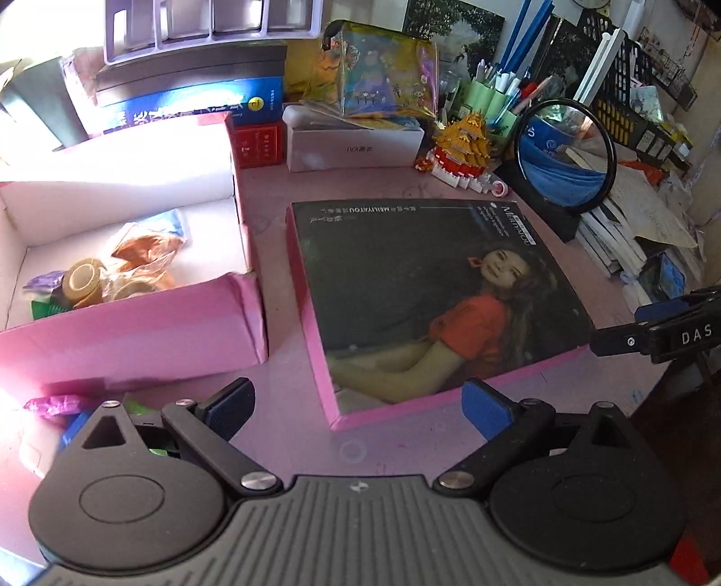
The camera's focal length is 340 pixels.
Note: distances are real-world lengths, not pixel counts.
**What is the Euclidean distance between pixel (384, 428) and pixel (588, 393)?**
approximately 9.0in

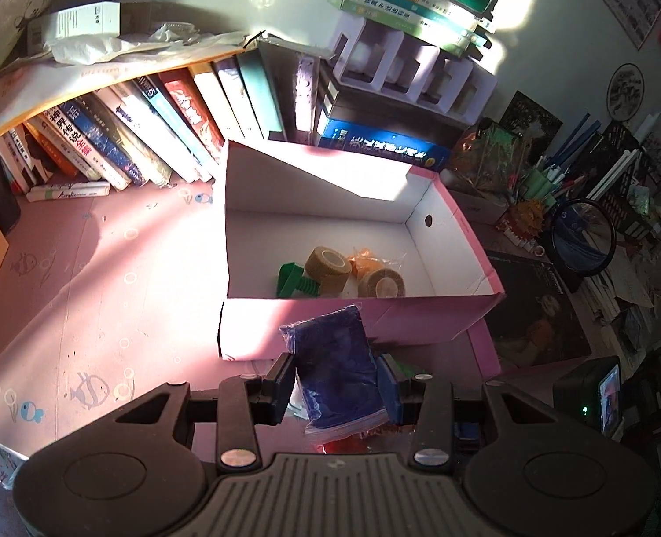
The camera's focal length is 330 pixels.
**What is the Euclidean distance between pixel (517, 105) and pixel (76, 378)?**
approximately 34.0in

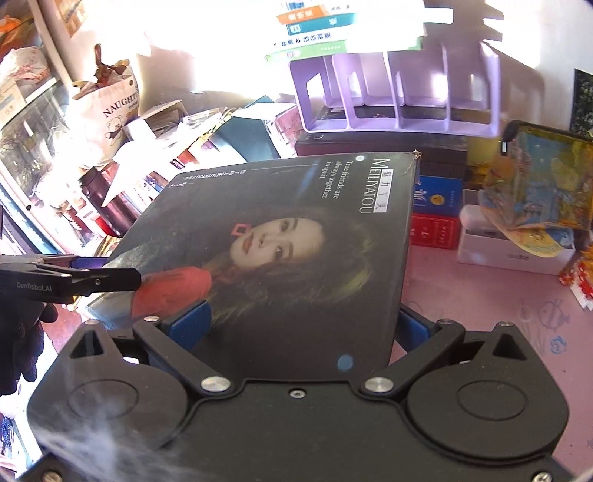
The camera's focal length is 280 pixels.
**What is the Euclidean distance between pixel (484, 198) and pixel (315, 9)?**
approximately 12.4in

